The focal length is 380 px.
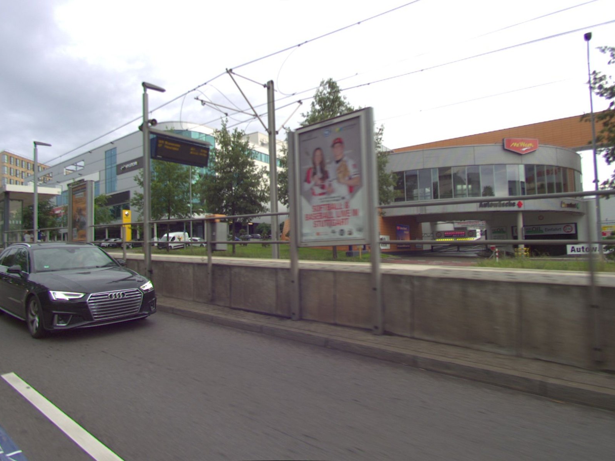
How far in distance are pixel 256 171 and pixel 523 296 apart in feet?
123

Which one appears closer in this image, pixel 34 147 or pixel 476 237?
pixel 476 237

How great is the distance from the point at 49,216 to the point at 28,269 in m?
84.3

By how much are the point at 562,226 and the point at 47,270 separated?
58.8 m

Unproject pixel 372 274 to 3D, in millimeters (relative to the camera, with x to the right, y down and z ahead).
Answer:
(881, 584, 5328)

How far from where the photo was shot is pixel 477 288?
4505mm

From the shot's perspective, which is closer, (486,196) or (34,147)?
(486,196)

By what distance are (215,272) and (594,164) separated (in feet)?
71.4

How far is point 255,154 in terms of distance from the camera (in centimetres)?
3784

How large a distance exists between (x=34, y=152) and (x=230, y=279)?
40.0 ft

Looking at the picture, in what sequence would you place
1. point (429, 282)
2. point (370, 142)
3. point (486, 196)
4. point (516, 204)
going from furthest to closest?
point (516, 204) → point (370, 142) → point (429, 282) → point (486, 196)

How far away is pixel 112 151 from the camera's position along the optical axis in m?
75.6

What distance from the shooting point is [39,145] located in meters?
14.5

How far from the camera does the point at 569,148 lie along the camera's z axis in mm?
51912

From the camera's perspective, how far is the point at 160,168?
43712 mm

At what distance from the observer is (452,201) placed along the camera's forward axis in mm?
4698

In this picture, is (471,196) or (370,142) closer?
(471,196)

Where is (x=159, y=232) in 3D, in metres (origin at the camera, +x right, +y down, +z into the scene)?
(-29.10, 0.34, 73.92)

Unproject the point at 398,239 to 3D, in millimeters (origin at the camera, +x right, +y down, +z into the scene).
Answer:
(1169, 108, 5065)

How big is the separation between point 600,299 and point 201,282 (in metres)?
6.32

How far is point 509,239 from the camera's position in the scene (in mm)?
4334

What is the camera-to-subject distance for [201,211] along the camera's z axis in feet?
146

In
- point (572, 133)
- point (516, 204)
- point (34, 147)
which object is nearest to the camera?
point (34, 147)
